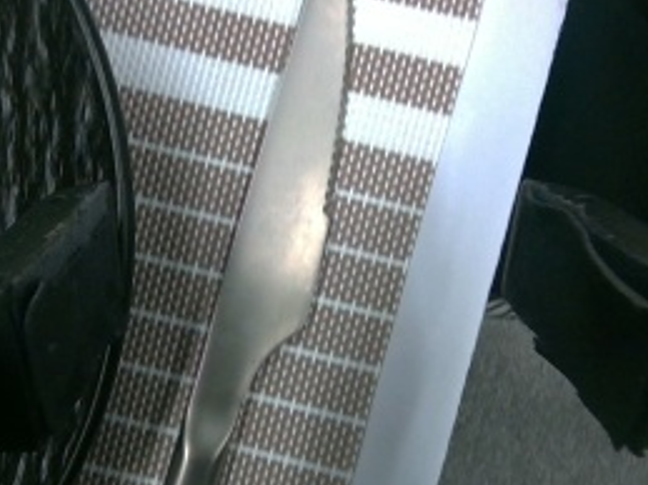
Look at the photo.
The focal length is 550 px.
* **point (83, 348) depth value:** 0.08 meters.
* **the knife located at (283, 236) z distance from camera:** 0.13 meters.
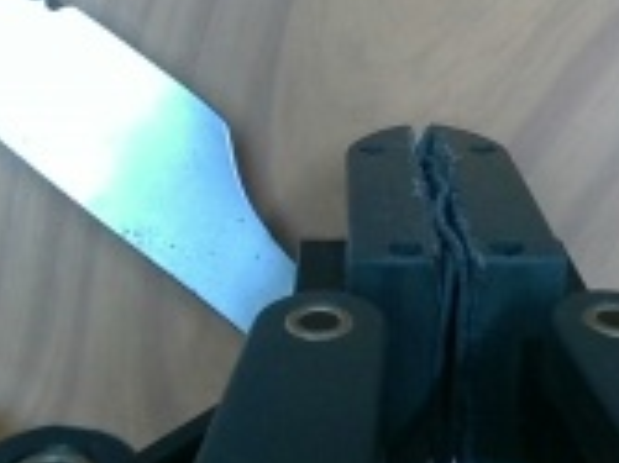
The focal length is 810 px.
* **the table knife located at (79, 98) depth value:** 0.11 meters.
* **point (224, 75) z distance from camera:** 0.11 meters.
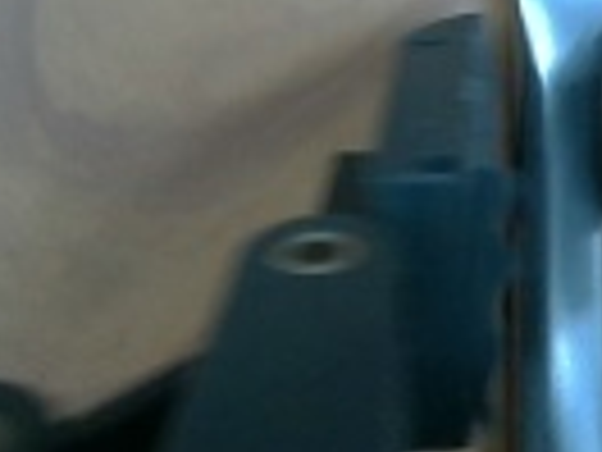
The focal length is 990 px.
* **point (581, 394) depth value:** 0.10 meters.
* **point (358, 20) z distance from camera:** 0.11 meters.
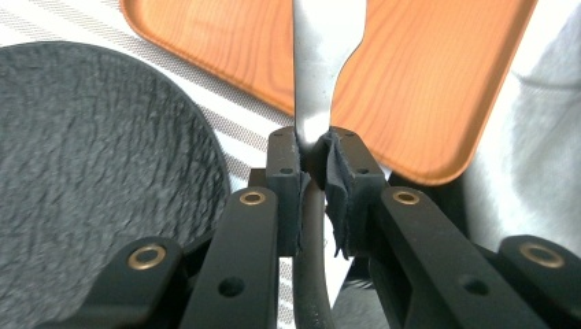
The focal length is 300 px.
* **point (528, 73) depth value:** 0.27 meters.
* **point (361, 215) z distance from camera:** 0.08 meters.
